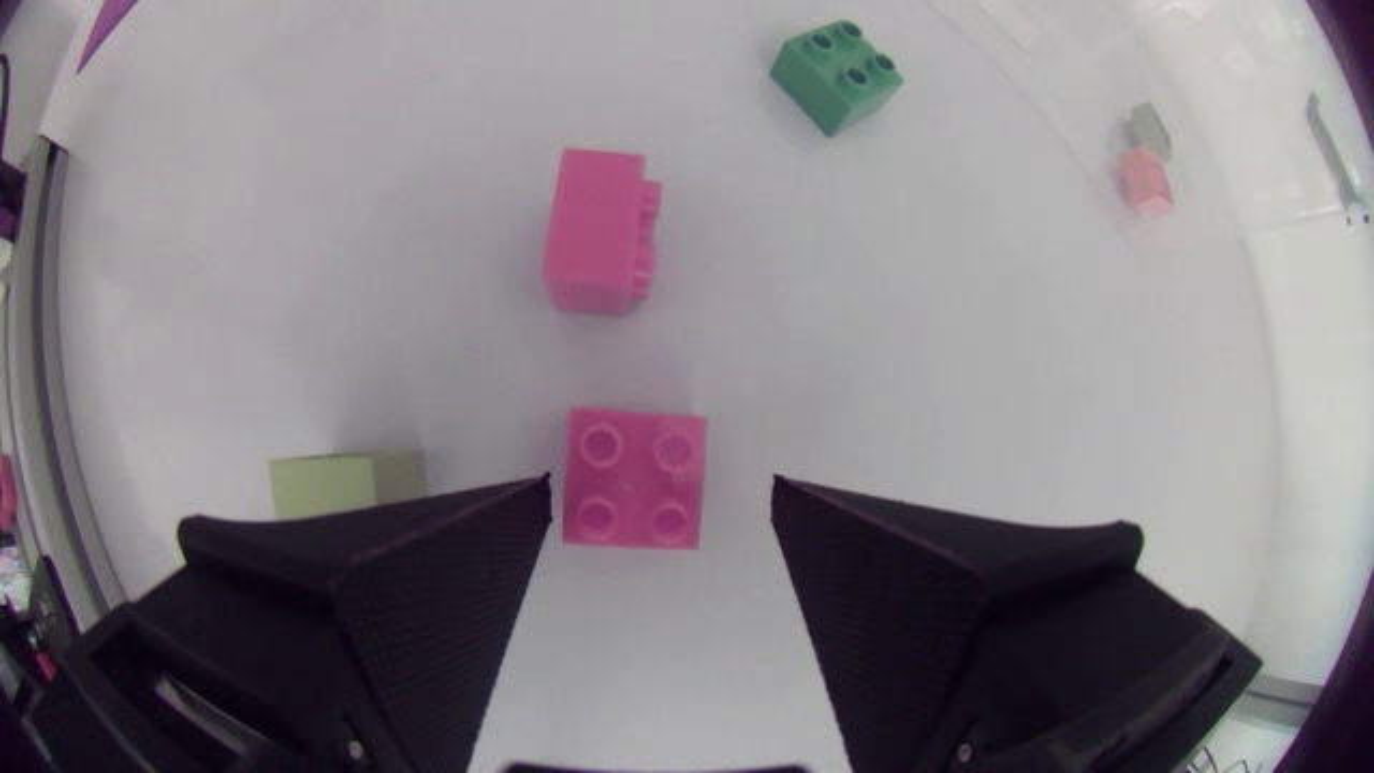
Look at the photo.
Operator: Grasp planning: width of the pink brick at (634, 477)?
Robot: 31 mm
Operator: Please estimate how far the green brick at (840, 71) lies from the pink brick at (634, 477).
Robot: 132 mm
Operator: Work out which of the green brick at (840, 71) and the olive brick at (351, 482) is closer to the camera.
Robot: the olive brick
